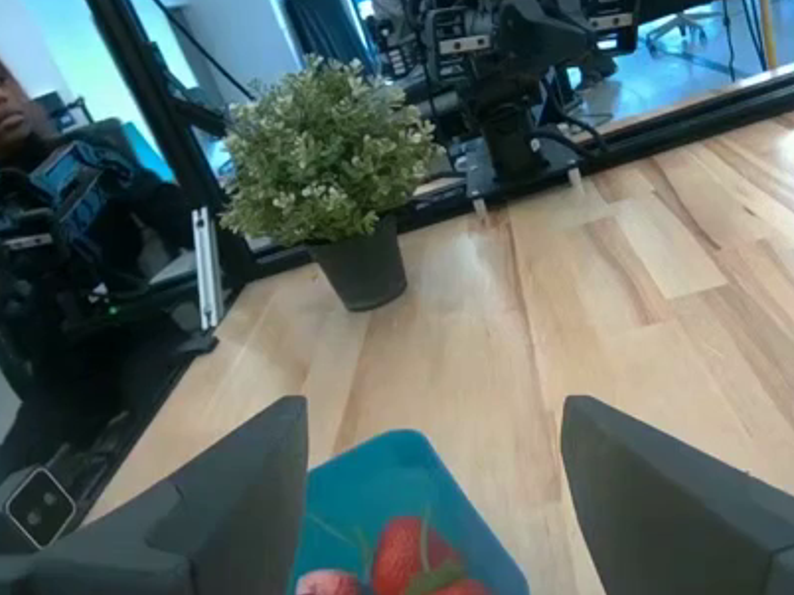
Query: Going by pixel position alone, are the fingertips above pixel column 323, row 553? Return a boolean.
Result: True.
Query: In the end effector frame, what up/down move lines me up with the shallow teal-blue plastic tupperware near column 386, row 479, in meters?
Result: It's 0.122 m down.
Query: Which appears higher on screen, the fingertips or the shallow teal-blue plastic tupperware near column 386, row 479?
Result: In the camera image, the fingertips appear higher than the shallow teal-blue plastic tupperware near column 386, row 479.
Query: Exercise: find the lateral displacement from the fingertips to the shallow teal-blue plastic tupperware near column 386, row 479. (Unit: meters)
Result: Best guess: 0.009 m to the left.
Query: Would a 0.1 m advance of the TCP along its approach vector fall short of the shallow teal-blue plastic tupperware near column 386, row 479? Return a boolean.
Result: true
